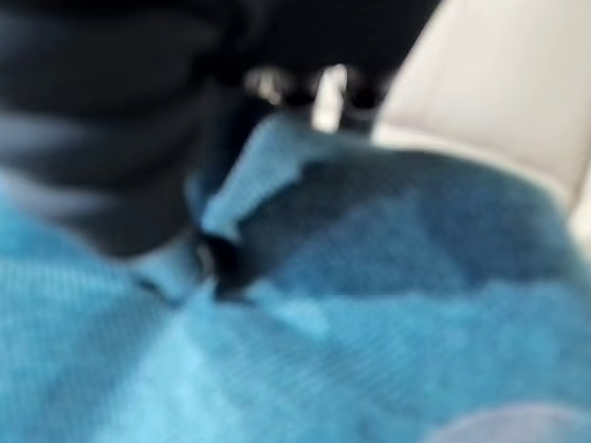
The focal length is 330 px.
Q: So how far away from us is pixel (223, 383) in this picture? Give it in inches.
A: 3.2
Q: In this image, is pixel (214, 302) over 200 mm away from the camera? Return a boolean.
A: false
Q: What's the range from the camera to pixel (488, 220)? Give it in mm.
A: 93
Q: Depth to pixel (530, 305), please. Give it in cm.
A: 8.6
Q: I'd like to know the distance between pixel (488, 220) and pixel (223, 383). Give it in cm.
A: 8.1
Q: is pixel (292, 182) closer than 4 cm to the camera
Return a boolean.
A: false
